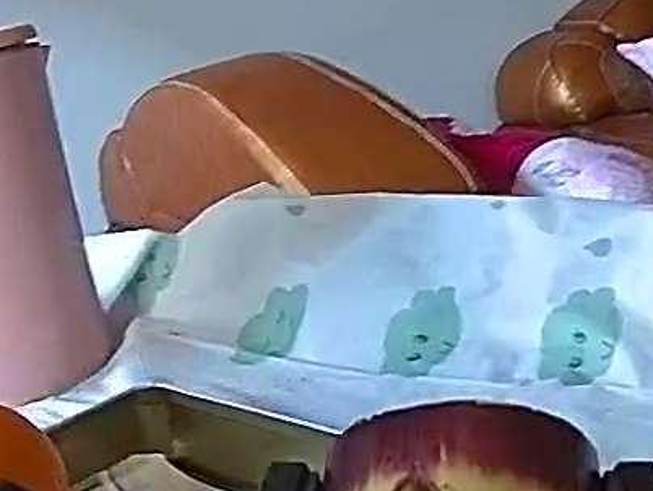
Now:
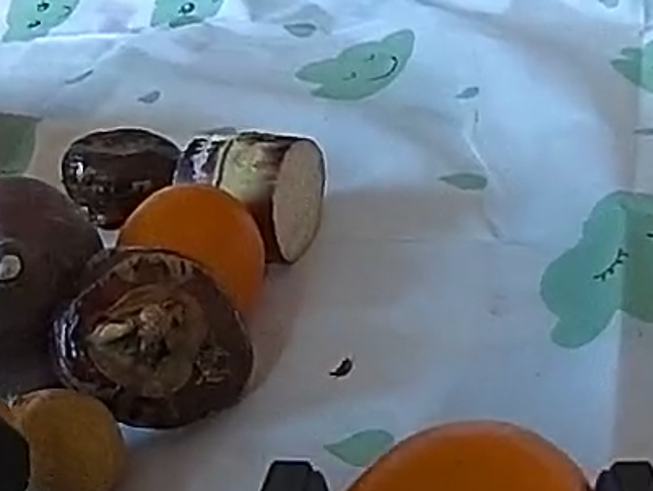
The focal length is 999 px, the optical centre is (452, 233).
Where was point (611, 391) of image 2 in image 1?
out of view
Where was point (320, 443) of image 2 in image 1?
out of view
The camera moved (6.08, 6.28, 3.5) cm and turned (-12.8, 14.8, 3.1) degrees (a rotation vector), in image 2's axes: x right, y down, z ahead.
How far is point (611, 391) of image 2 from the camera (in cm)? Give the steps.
Same point in image 1: out of view, so can't triangulate
Depth ≈ 20.1 cm
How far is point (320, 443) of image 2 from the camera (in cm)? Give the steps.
Same point in image 1: out of view, so can't triangulate
Depth ≈ 19.9 cm
